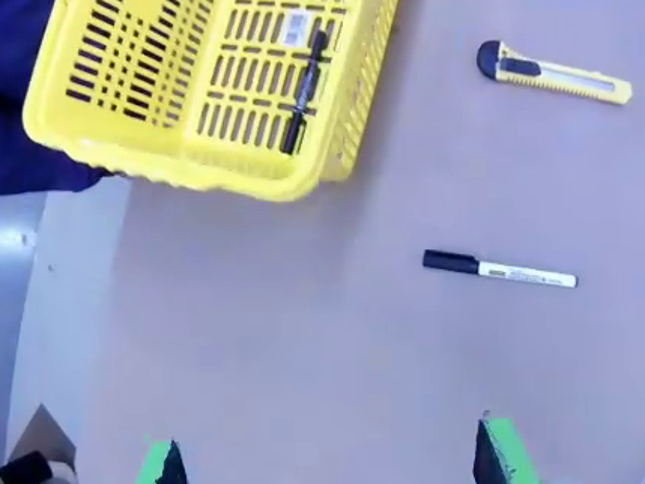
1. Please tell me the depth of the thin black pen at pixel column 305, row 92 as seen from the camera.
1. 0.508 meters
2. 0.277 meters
1. 0.508 meters
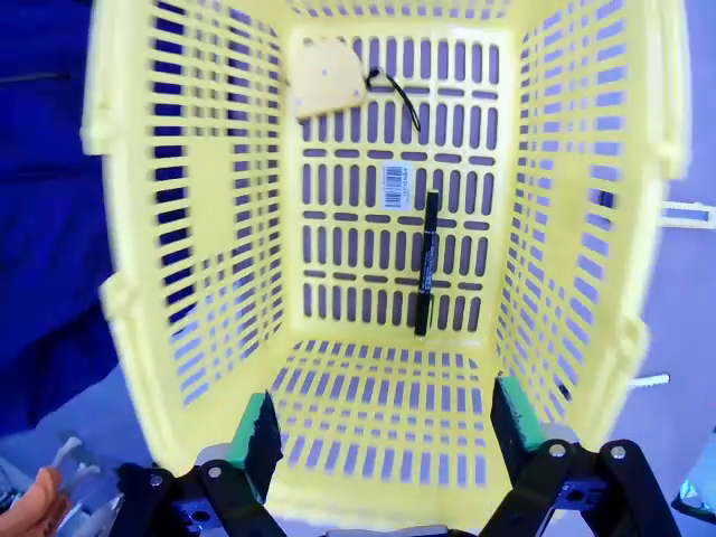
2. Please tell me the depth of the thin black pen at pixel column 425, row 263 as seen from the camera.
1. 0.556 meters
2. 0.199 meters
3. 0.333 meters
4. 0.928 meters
3. 0.333 meters
